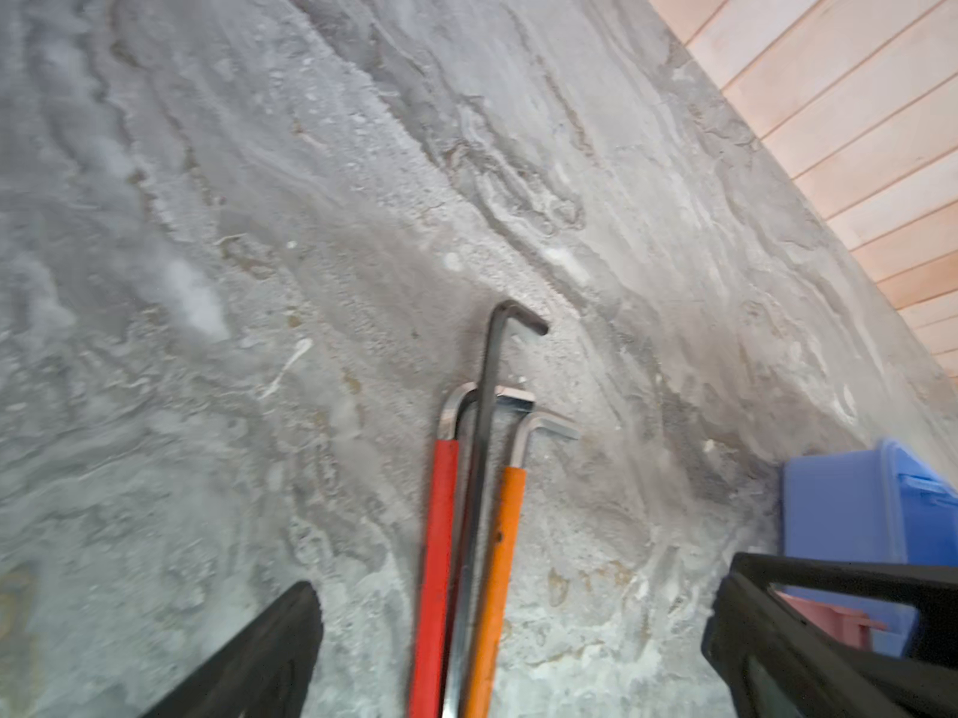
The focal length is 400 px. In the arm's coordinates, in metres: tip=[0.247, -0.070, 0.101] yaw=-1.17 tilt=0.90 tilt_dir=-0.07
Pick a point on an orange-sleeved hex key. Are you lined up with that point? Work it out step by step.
Orange-sleeved hex key: at (541, 420)
Going straight down, the gripper lands at: (402, 559)
Error right in the picture ≈ 0.071 m
Error up in the picture ≈ 0.063 m
Picture right, in the arm's axes = (cos(yaw), sin(yaw)) = (cos(-1.17), sin(-1.17)) = (0.390, -0.921)
Picture up, in the arm's axes = (-sin(yaw), cos(yaw)) = (0.921, 0.390)
Move = error right × picture right + error up × picture up = 0.071 × (0.390, -0.921) + 0.063 × (0.921, 0.390) = (0.086, -0.041) m
Goal = tip + move = (0.247, -0.070) + (0.086, -0.041) = (0.333, -0.111) m
Length of the move = √(0.086² + (-0.041)²) = 0.095 m
Lined up (within 0.02 m)? 0.095 ≥ 0.02, so no
